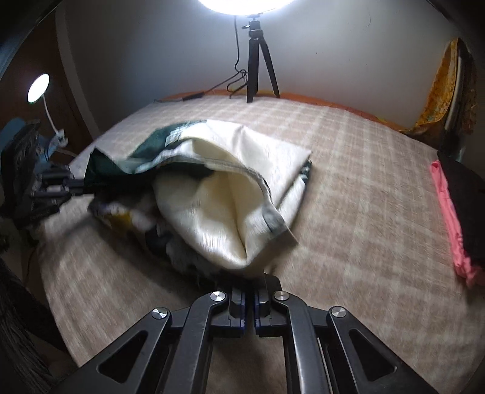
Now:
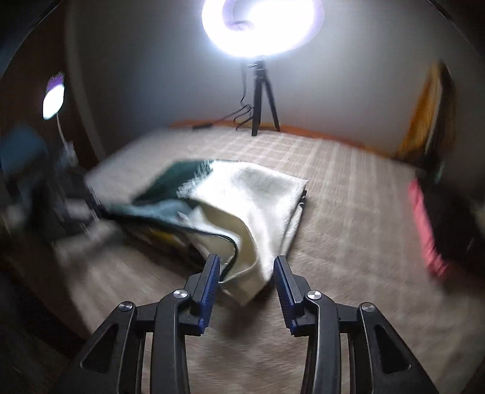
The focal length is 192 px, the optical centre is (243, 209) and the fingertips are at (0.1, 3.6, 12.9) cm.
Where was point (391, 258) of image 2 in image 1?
[417, 258]
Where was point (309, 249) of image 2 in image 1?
[313, 241]
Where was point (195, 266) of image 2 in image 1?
[151, 255]
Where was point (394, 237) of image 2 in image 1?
[419, 229]
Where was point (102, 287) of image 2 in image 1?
[68, 281]
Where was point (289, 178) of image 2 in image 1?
[289, 145]
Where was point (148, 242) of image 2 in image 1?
[111, 228]
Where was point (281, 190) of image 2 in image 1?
[279, 157]
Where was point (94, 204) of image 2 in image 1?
[69, 179]
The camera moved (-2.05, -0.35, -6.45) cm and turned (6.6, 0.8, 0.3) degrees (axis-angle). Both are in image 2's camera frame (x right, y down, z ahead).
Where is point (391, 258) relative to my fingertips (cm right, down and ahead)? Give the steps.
Same point in image 1: (417, 258)
Lens distortion: too large to triangulate
Depth ≈ 18.2 cm
Right of the camera ≈ 18.7 cm
Down from the camera ≈ 6.3 cm
From the fingertips = (right, down, depth) - fingertips = (18.7, 6.3, 18.2) - (0.1, 3.6, 12.9) = (18.6, 2.7, 5.3) cm
Between the fingers? no
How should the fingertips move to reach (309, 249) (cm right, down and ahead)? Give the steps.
Same point in image 1: (313, 241)
Lens distortion: too large to triangulate
Depth ≈ 21.3 cm
Right of the camera ≈ 7.7 cm
Down from the camera ≈ 4.7 cm
From the fingertips = (right, down, depth) - fingertips = (7.7, 4.7, 21.3) - (0.1, 3.6, 12.9) = (7.6, 1.1, 8.4) cm
Between the fingers? no
